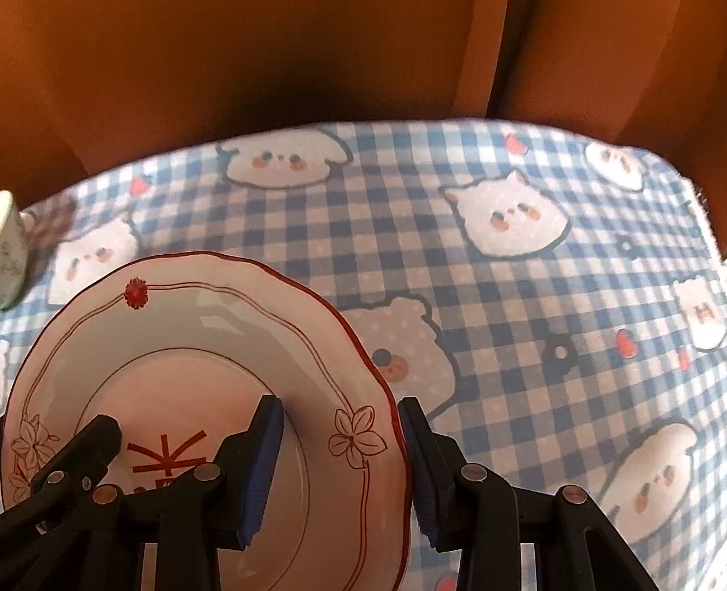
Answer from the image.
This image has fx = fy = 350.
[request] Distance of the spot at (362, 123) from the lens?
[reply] About 27.6 cm.
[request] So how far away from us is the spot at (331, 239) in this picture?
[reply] The depth is 22.6 cm.
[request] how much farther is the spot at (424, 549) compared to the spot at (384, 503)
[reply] The spot at (424, 549) is 5.0 cm farther back.
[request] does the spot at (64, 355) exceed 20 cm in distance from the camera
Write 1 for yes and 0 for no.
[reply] 0
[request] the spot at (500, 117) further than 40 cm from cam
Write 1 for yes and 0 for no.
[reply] 0
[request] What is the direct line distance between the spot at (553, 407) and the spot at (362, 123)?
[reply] The distance is about 26.1 cm.
